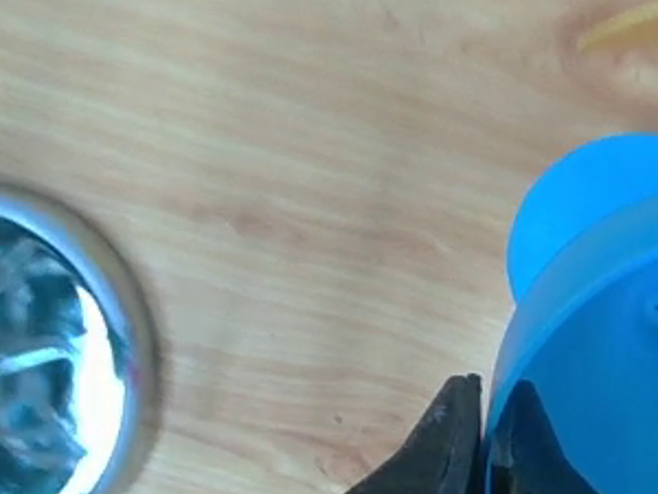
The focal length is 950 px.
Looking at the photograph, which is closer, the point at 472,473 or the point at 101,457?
the point at 472,473

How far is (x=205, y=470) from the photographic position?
38.9 centimetres

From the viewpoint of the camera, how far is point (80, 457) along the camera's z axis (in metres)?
0.376

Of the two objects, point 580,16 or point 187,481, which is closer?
point 580,16

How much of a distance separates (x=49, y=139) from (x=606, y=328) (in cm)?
27.6

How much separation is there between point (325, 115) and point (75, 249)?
0.345 ft

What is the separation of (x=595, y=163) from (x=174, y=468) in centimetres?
21.5

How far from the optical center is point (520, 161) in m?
0.369

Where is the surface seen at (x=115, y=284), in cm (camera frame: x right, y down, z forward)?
(-7.8, 1.4, 37.9)

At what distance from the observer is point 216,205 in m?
0.386

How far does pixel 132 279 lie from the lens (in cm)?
38.9

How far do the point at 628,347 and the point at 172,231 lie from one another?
246mm

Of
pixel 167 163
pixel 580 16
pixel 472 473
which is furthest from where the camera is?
pixel 167 163

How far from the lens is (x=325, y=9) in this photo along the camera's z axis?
379mm

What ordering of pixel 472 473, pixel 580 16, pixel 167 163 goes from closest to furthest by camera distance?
pixel 472 473 < pixel 580 16 < pixel 167 163

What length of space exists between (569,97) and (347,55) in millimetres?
88

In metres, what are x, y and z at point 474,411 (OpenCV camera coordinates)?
(0.019, 0.022, 0.122)

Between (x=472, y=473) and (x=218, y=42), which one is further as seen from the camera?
(x=218, y=42)

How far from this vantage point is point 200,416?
1.275 ft

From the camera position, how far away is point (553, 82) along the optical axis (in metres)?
0.367

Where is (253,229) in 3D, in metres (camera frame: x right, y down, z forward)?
(-0.027, -0.007, 0.384)

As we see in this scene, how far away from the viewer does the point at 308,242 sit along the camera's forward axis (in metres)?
0.381
